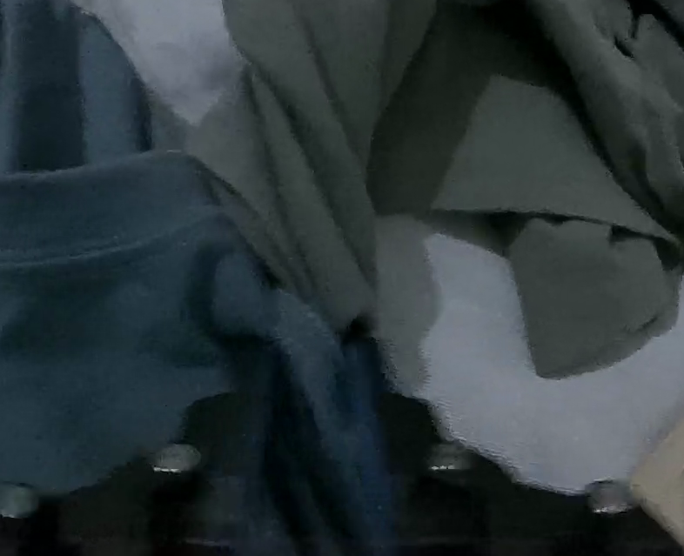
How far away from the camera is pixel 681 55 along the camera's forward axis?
0.460ft

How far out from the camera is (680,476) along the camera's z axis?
0.372 ft

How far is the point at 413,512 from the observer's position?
74 mm

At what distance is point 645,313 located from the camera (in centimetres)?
13.0

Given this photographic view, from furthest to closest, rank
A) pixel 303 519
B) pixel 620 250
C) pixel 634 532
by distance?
1. pixel 620 250
2. pixel 303 519
3. pixel 634 532

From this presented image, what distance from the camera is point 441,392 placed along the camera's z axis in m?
0.12

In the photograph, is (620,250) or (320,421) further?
(620,250)

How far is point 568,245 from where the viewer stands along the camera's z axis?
131 mm

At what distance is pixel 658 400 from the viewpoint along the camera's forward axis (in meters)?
0.12

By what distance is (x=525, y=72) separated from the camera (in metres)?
0.15

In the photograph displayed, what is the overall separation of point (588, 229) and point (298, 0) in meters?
0.10

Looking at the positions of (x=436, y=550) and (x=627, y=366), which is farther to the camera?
(x=627, y=366)

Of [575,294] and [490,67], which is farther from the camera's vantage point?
[490,67]

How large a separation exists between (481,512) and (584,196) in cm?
9.8

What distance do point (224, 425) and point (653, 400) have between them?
0.11 m

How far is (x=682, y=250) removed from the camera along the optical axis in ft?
0.47

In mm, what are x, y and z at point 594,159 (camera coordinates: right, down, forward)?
(75, -33, 143)

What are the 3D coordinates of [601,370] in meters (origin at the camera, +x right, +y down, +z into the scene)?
(0.066, 0.025, 0.124)

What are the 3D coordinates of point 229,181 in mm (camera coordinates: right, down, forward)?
(-27, -23, 123)

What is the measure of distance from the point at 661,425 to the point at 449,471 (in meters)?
0.08

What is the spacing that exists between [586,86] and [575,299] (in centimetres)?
6.1

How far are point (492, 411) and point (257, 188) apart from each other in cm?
7.7

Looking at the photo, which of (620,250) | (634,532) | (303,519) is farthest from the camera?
(620,250)
